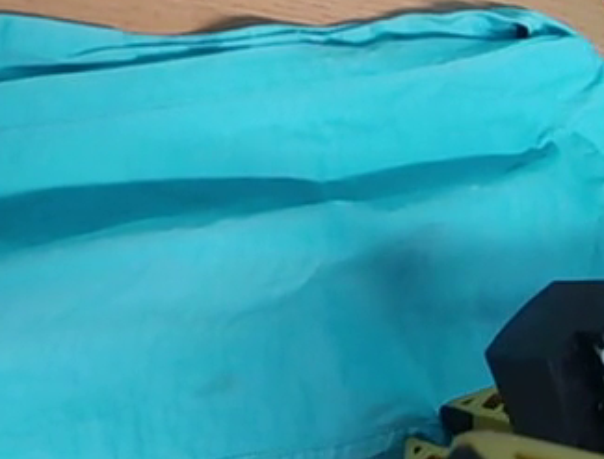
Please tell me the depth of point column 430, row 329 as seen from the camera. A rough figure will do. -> 0.37 m.
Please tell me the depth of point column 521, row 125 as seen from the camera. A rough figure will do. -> 0.44 m.
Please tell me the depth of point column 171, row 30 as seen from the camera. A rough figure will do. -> 0.30 m.
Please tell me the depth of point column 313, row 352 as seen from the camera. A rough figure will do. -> 0.32 m.
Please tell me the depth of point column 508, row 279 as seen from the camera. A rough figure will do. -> 0.41 m.
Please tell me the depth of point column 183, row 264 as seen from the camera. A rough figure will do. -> 0.29 m.
